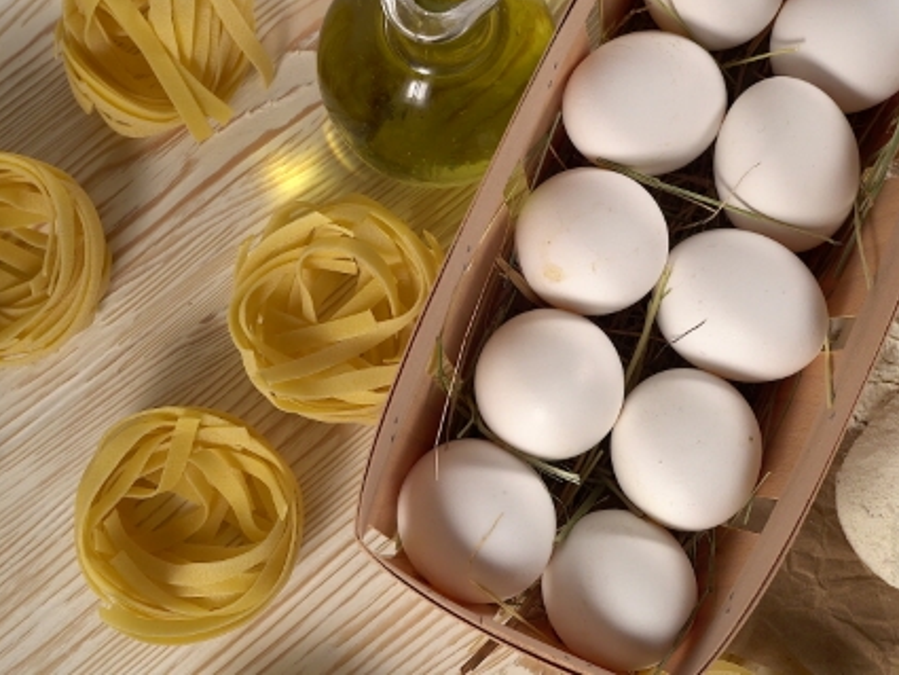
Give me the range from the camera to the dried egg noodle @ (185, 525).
59.7 cm
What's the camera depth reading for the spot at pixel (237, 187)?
62.1 cm
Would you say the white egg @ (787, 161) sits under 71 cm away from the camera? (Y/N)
Y
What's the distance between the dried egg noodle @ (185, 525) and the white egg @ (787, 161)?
23.4 cm
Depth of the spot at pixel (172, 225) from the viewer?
62.0 cm
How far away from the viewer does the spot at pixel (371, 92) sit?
56.8 cm
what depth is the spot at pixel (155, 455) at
57.9 cm
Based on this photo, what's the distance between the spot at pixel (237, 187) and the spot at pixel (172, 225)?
2.6 cm
